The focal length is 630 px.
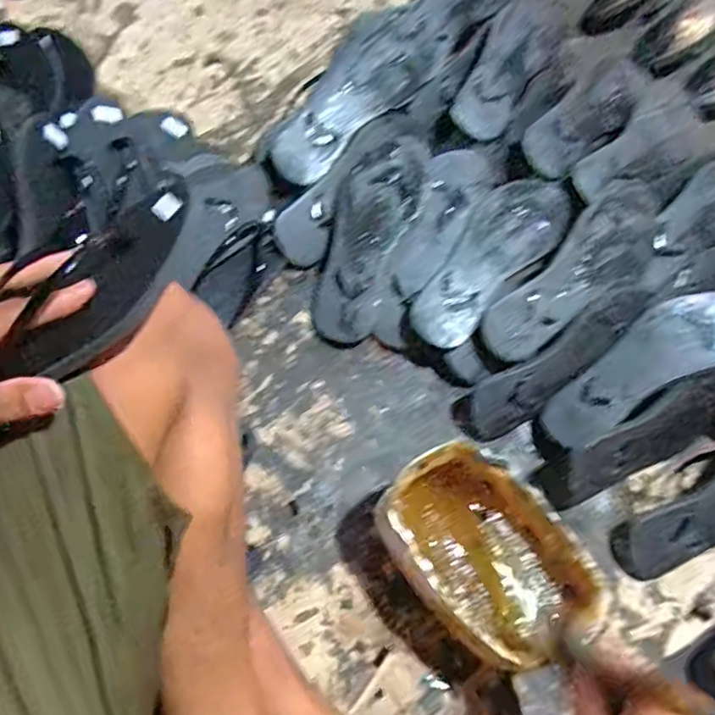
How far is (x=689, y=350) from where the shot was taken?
2.045 ft

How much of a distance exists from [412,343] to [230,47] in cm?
47.5

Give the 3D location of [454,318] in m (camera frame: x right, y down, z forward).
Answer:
(0.101, -0.040, 0.654)

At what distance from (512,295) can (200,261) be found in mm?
328

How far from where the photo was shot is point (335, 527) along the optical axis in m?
0.615

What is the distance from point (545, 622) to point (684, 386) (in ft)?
0.881

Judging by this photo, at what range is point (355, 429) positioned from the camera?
653mm

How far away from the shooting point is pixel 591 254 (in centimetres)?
66.5

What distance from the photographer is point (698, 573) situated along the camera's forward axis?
619 millimetres

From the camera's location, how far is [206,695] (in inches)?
18.19

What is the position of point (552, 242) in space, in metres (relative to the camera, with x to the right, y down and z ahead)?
(0.213, -0.125, 0.685)

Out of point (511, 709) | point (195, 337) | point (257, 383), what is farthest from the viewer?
point (257, 383)

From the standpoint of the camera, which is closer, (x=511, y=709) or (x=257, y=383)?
(x=511, y=709)

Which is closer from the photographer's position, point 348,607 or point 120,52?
point 348,607

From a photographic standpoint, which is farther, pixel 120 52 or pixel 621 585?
pixel 120 52

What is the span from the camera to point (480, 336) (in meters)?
0.652

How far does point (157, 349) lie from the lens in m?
0.408

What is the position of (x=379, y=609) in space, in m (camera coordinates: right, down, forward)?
(0.020, 0.237, 0.592)

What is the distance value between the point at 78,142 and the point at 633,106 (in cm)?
62.7

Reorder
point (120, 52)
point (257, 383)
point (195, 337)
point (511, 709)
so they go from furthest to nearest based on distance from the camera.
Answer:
1. point (120, 52)
2. point (257, 383)
3. point (511, 709)
4. point (195, 337)

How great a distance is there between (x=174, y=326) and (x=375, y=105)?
0.424 m

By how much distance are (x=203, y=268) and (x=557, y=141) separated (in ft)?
1.412

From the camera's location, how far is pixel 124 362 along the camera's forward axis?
0.394 m
